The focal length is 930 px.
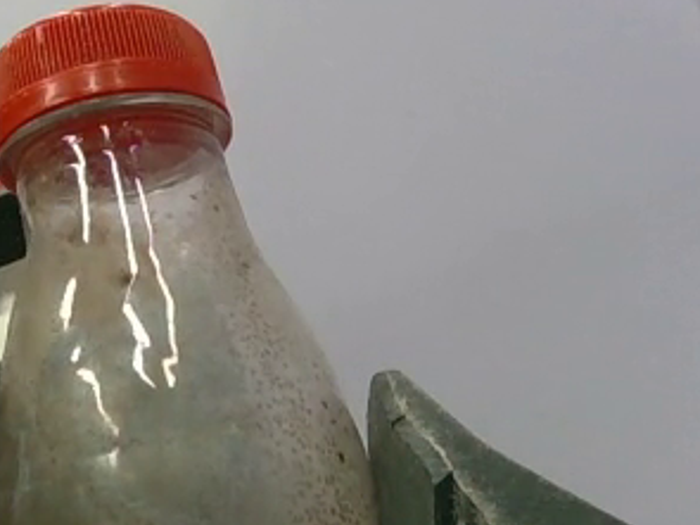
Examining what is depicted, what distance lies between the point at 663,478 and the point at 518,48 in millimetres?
402

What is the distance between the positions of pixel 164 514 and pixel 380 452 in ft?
0.106

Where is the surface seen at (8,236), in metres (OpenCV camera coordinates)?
(-0.104, -0.008, 0.273)

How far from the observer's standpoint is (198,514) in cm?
11.2

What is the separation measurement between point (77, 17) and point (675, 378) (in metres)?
0.812

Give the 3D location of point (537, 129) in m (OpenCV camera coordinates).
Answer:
(0.159, -0.115, 0.831)

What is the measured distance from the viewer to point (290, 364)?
0.128 metres

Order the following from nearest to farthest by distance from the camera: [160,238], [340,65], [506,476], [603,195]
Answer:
[506,476] → [160,238] → [340,65] → [603,195]

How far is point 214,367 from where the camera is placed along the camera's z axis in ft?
0.396

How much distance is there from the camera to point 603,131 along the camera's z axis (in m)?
0.846

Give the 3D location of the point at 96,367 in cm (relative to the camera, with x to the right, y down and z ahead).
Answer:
(-3.3, 1.4, 11.9)

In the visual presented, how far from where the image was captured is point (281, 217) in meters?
0.778

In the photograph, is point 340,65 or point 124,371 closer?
point 124,371

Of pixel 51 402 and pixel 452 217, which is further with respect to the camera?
pixel 452 217

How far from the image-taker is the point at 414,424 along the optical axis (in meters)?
0.119

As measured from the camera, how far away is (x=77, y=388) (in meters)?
0.118

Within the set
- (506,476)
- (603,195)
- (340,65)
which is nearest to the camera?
(506,476)

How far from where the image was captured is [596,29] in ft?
2.762

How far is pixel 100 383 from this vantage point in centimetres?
11.8

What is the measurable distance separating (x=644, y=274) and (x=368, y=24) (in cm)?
32.7

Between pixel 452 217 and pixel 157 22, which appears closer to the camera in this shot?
pixel 157 22

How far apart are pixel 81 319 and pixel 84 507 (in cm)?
2.5

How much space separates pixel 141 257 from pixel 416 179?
27.08 inches
